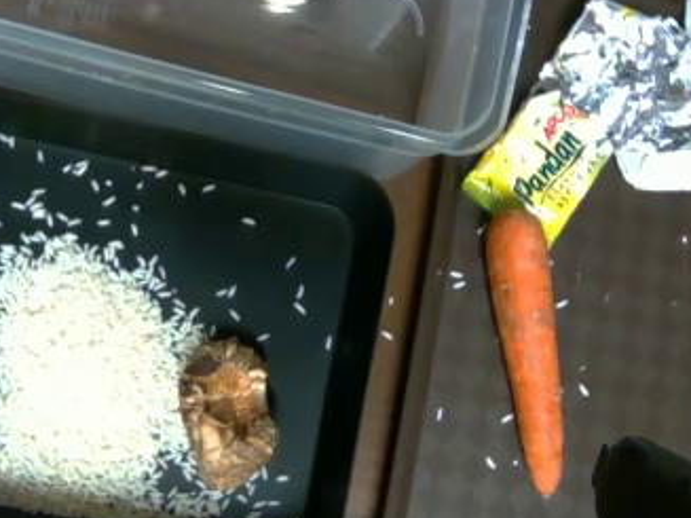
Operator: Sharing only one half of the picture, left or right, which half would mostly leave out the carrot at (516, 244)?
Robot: Left
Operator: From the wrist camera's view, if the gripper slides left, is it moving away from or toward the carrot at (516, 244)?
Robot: Away from
